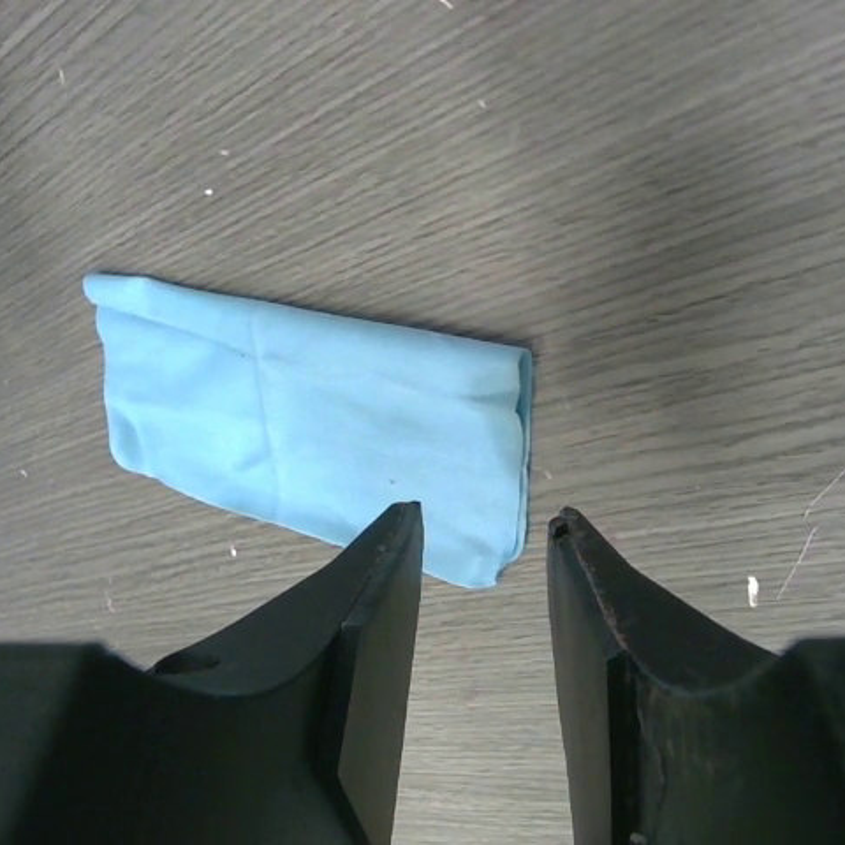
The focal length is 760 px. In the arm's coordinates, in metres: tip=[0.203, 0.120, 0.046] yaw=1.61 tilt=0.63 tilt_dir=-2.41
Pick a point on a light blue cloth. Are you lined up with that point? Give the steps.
Light blue cloth: pixel (303, 414)
Spot straight below the gripper: (549, 450)
Error right in the picture ≈ -0.068 m
Error up in the picture ≈ 0.000 m
Picture right, in the arm's axes = (cos(yaw), sin(yaw)) = (cos(1.61), sin(1.61)) = (-0.039, 0.999)
Picture up, in the arm's axes = (-sin(yaw), cos(yaw)) = (-0.999, -0.039)
Move = error right × picture right + error up × picture up = -0.068 × (-0.039, 0.999) + 0.000 × (-0.999, -0.039) = (0.003, -0.068) m
Target = tip + move = (0.203, 0.120) + (0.003, -0.068) = (0.206, 0.052) m
Distance to move = √(0.003² + (-0.068)²) = 0.068 m
Lined up (within 0.02 m)? 0.068 ≥ 0.02, so no
